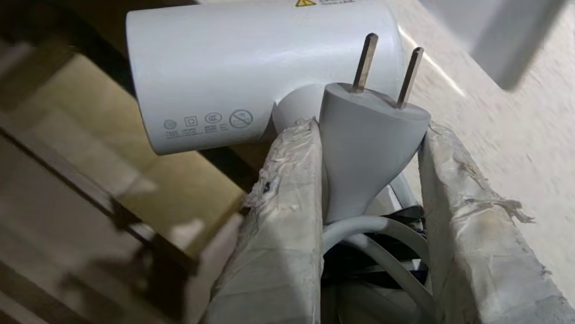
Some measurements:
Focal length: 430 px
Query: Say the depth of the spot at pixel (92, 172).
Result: 69.9 centimeters
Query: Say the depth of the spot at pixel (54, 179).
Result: 68.0 centimeters
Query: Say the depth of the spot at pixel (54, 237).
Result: 66.9 centimeters
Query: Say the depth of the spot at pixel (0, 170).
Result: 66.4 centimeters
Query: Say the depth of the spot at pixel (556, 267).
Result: 26.4 centimeters
